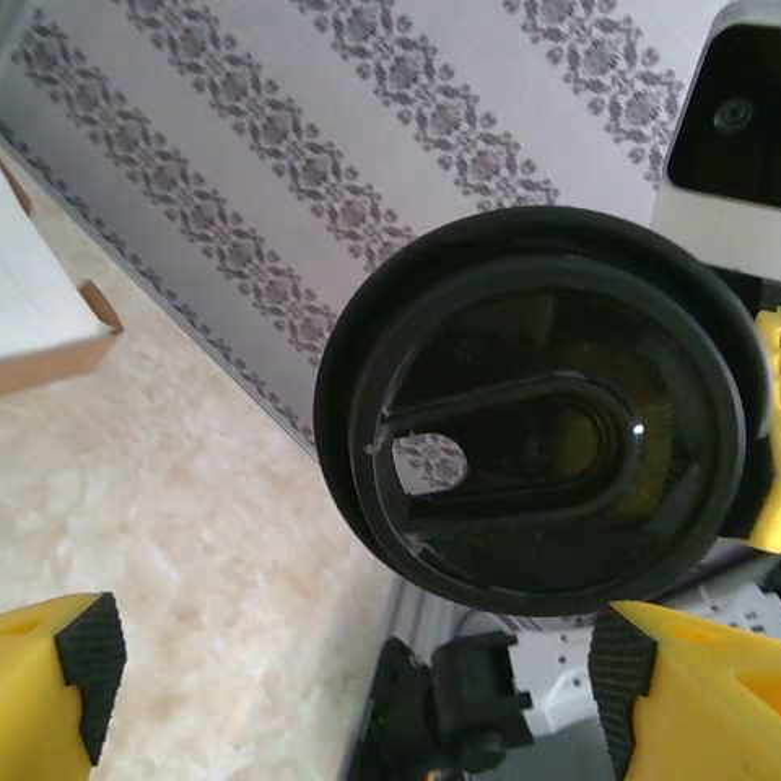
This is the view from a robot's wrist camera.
Input: Test item: indicate whether the black plastic lid at (542,407) is located left or right of the gripper. Answer in a sentence.
Output: To grasp the black plastic lid at (542,407), the jaws have to slide right.
Input: How far forward, along the gripper's axis, is the black plastic lid at (542,407) from the tips of the jaws (cm)? A rough figure will do. Answer in a sentence.
Output: The forward offset of the black plastic lid at (542,407) from the gripper's fingertips along the gripper's pointing direction is 4 cm.
